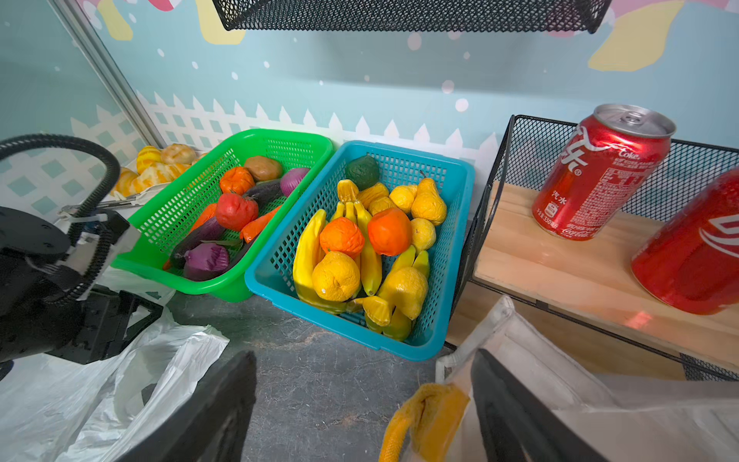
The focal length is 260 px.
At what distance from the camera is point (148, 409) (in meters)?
0.298

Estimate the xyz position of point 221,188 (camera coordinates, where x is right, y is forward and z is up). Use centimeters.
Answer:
(-29.3, 53.7, 6.3)

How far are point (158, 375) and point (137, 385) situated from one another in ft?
0.077

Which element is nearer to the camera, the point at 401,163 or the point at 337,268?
the point at 337,268

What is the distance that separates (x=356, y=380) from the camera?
35.1 centimetres

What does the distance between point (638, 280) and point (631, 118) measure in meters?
0.141

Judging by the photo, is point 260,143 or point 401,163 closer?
point 401,163

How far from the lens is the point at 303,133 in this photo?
0.567m

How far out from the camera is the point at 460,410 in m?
0.145

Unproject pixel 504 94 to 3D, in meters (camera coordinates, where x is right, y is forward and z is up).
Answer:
(0.220, 0.403, 0.185)

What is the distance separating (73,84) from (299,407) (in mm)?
801

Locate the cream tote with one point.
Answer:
[560,380]

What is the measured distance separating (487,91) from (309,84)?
0.318m

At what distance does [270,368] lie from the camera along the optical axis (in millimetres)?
365

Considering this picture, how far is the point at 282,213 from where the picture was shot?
1.325ft

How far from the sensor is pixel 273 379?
355 millimetres

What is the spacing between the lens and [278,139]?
23.38 inches

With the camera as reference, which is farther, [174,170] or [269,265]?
[174,170]
